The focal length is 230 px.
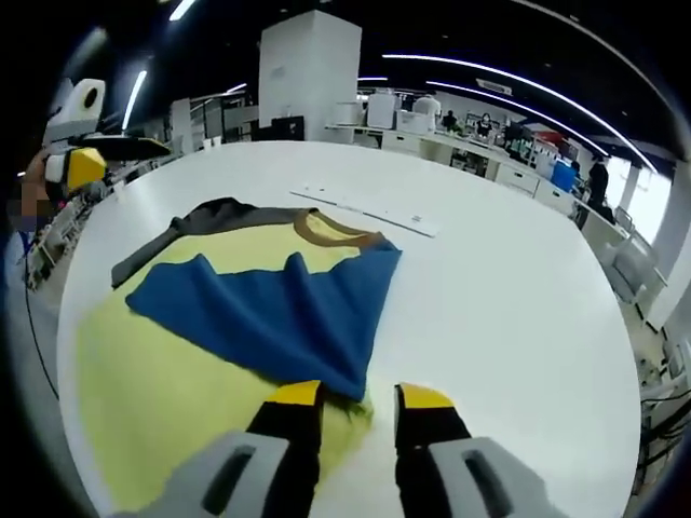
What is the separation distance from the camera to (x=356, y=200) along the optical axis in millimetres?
401

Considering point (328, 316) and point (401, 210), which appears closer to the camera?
point (328, 316)

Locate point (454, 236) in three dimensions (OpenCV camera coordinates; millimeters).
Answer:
(152, -64, 325)

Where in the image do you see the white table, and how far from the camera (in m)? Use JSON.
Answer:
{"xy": [507, 291], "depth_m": 0.239}

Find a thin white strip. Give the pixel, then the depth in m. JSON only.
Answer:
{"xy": [367, 208], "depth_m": 0.374}

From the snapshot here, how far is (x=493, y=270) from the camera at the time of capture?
269 millimetres

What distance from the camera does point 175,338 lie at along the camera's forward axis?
161 millimetres

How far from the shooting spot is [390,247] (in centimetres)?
28.0

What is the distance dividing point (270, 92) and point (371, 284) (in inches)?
126.91

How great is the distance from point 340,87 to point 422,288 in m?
3.20

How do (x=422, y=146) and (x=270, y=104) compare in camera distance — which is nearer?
(x=422, y=146)

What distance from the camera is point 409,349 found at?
0.18 meters

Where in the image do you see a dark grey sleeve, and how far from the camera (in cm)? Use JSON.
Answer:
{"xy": [194, 225], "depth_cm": 30.1}

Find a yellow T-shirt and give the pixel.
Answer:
(162, 378)

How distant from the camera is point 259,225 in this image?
1.036 ft

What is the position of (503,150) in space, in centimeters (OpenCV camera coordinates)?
(325.1, -280.3, 362.9)

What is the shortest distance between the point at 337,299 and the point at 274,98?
3.14 m

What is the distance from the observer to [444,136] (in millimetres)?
2223

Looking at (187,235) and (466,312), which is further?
(187,235)

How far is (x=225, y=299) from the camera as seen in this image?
0.20m

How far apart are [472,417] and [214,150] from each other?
1634 mm
